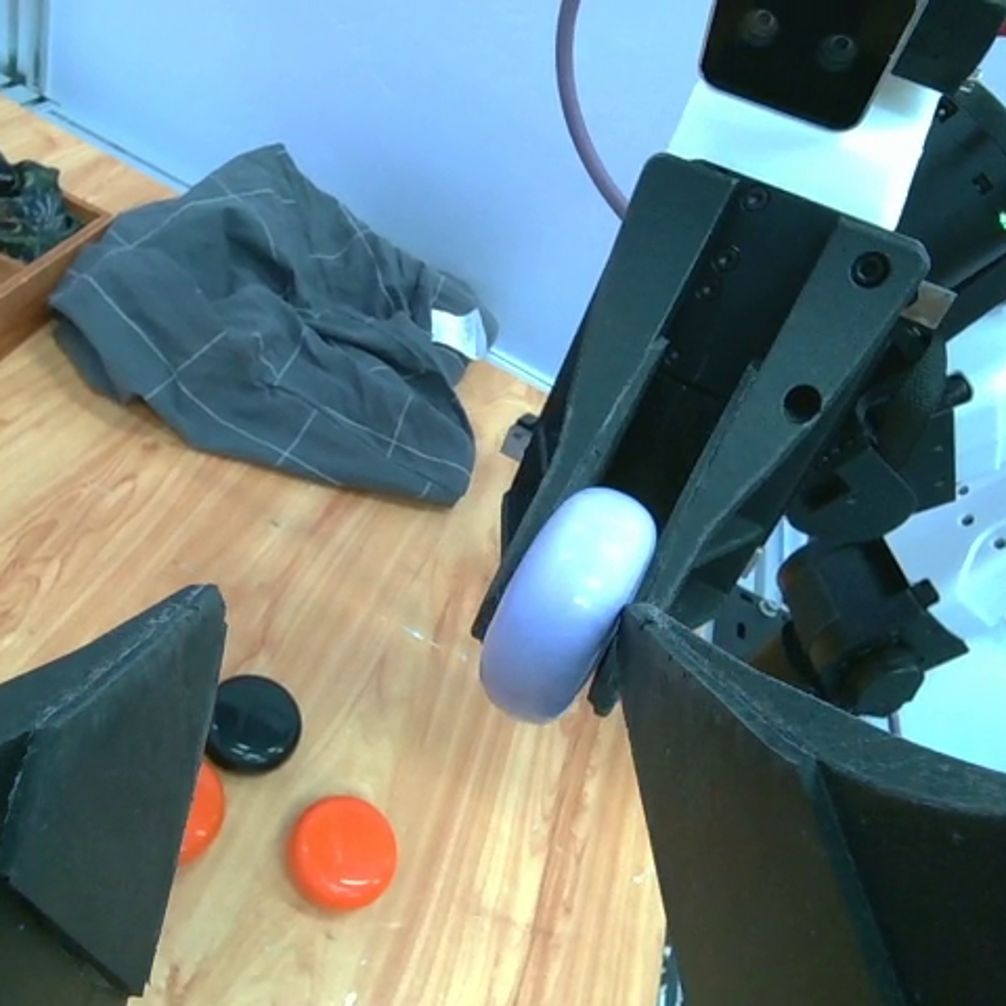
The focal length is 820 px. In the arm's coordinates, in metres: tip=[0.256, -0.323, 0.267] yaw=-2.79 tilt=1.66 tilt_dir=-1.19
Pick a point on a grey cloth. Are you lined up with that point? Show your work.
Grey cloth: pixel (239, 304)
Spot straight below the gripper: (209, 989)
Error right in the image ≈ -0.063 m, after correcting for the viewing angle (in raw pixels, the point is right of the landing spot)
Error up in the image ≈ 0.364 m
Image right, in the arm's axes = (cos(yaw), sin(yaw)) = (cos(-2.79), sin(-2.79)) = (-0.939, -0.344)
Image up, in the arm's axes = (-sin(yaw), cos(yaw)) = (0.344, -0.939)
Move = error right × image right + error up × image up = -0.063 × (-0.939, -0.344) + 0.364 × (0.344, -0.939) = (0.184, -0.320) m
Target = tip + move = (0.256, -0.323) + (0.184, -0.320) = (0.440, -0.643) m
Distance to move = √(0.184² + (-0.320)²) = 0.369 m
Lined up (within 0.02 m)? 0.369 ≥ 0.02, so no
